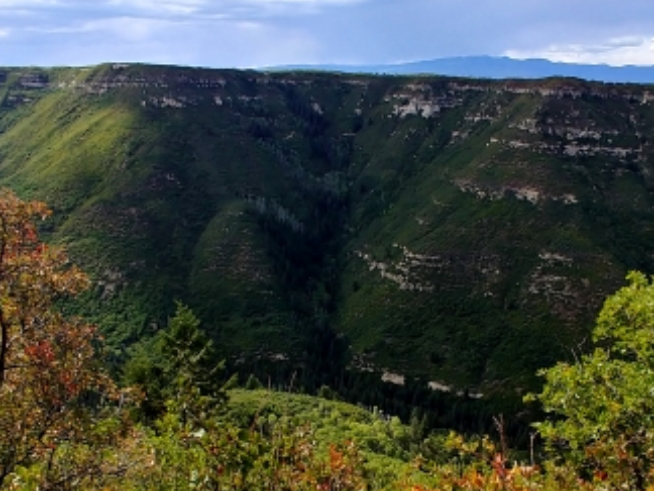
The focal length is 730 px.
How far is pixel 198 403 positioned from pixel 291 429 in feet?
4.57

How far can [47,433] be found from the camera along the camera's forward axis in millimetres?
13783

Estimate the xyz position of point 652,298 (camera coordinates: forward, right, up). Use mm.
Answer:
(17642, 7971, -1391)

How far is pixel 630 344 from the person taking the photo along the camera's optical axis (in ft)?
59.9

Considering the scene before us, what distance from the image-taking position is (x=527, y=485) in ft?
16.3

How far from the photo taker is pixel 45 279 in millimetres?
18424

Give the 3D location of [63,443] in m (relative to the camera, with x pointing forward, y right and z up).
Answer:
(13.98, -5.13, -3.93)

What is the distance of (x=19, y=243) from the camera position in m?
18.1

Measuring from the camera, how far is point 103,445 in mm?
14463

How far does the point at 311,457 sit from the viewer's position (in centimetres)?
1028

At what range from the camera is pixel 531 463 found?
6.66m

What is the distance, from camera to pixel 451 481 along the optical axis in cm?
847

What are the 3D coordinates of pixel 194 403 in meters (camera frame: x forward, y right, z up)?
(10.34, -1.89, -2.32)

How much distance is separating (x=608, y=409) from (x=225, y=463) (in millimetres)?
12332
